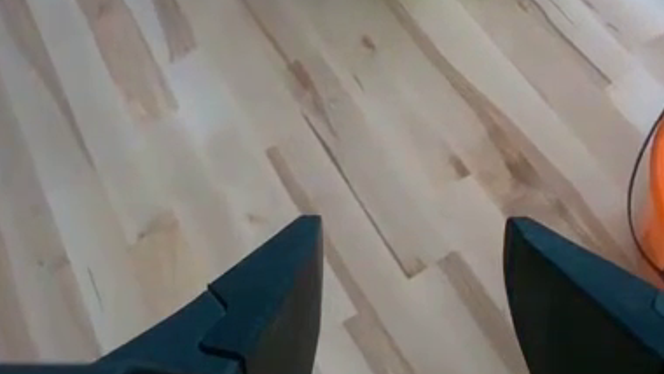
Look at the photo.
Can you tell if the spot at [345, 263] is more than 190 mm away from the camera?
Yep

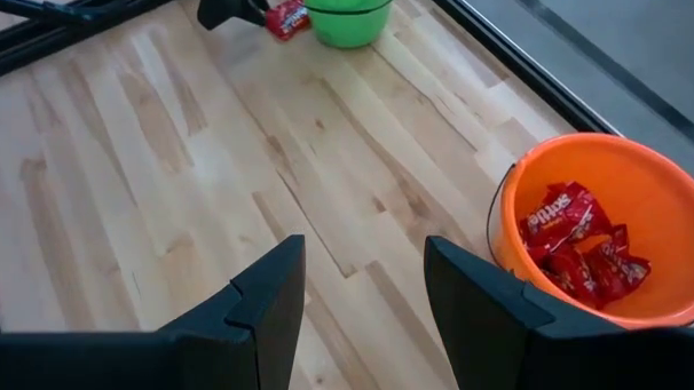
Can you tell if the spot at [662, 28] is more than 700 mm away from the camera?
Yep

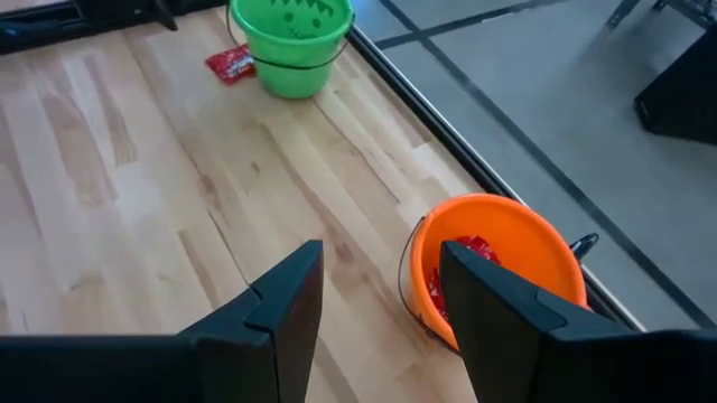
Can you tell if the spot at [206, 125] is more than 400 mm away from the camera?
Yep

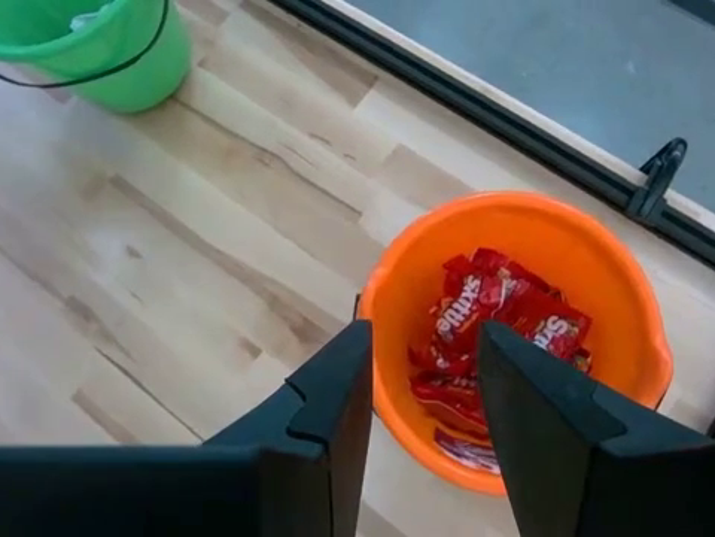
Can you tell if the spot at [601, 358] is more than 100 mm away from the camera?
Yep

